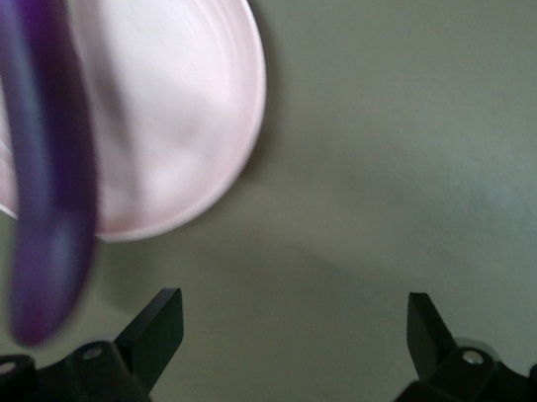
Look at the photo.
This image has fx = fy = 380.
How much should the hand move up or down, in its own frame, to line up with the pink plate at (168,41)?
Answer:
Up 13.3 cm
What's the straight-line gap from fingertip to the purple eggplant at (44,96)?
Answer:
16.0 cm
Could you work out how far sideways the hand needs to shift to line up with the pink plate?
Answer:
Left 8.0 cm
Along the approach direction, how far must the gripper still advance to reach the pink plate?
Answer:
7.6 cm
